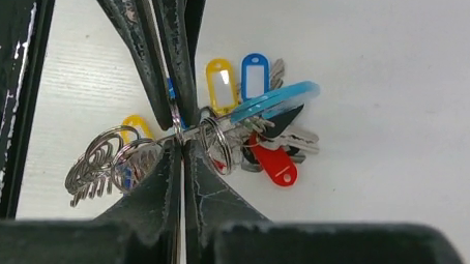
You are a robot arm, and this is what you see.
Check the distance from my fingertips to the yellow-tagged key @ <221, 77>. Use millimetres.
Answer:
approx. 191 mm
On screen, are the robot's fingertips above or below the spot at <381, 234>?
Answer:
above
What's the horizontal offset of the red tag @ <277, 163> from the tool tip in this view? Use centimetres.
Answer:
right by 7.0 cm
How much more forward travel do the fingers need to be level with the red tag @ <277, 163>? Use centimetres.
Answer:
approx. 7.8 cm
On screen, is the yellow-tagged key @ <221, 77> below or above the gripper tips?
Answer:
above
